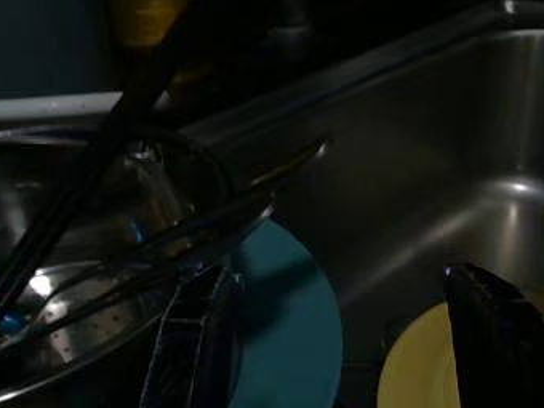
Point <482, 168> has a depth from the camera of 64.0 cm.
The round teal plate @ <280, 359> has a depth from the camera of 21.2 cm.
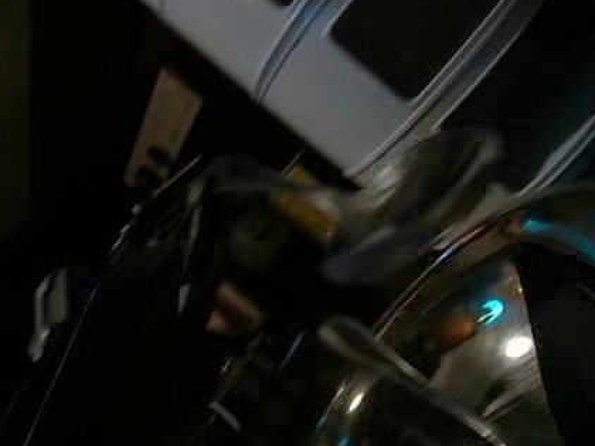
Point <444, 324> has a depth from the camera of 23.9 cm.
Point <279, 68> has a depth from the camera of 42.0 cm.
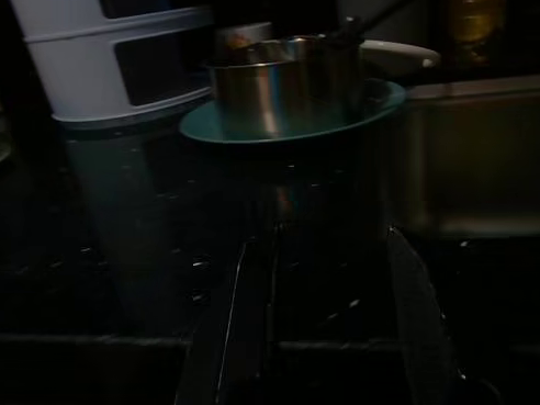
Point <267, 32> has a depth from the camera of 61.1 cm.
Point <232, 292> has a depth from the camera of 7.5 cm.
